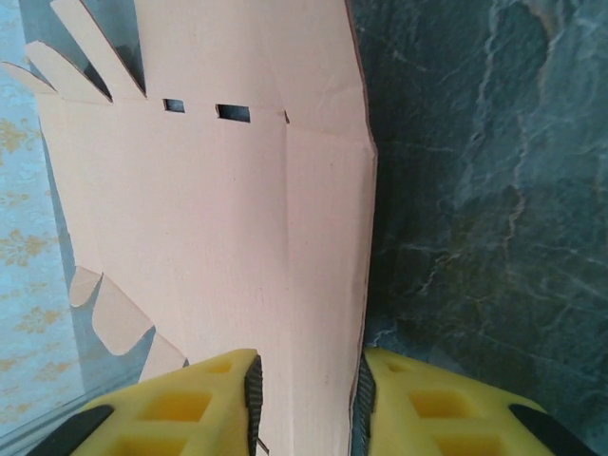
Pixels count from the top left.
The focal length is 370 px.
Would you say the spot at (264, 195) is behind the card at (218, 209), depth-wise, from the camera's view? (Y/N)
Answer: N
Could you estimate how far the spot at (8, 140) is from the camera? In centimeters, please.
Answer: The depth is 34 centimeters.
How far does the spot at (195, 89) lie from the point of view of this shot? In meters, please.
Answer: Somewhere near 0.14 meters.
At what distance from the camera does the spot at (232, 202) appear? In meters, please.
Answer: Roughly 0.15 meters.
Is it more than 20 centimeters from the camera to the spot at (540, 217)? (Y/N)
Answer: N
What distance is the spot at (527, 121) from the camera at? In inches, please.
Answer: The spot at (527, 121) sits about 3 inches away.
